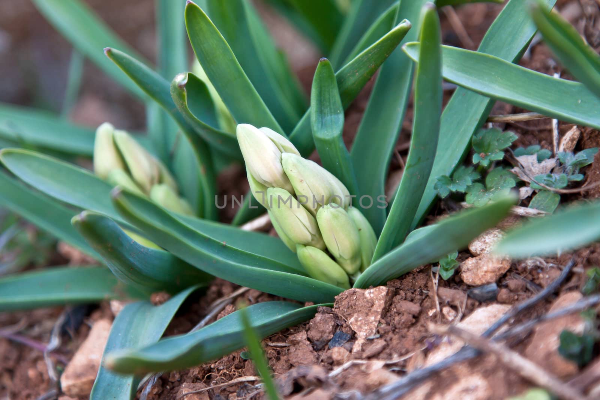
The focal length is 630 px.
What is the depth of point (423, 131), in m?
0.17
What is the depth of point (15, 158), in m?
0.23
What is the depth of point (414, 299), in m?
0.19
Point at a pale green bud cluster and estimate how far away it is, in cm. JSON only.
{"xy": [307, 207], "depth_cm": 19.4}
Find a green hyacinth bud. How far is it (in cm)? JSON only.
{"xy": [262, 157], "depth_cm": 18.5}
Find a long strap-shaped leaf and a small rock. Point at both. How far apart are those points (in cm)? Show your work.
Long strap-shaped leaf: pixel (419, 134), depth: about 16.8 cm
Small rock: pixel (471, 326), depth: about 17.5 cm
Difference across the image: about 5.5 cm
Depth difference = 17.5 - 16.8 = 0.7 cm
Straight-line distance = sqrt(difference across the image^2 + depth difference^2) = sqrt(5.5^2 + 0.7^2) = 5.5 cm
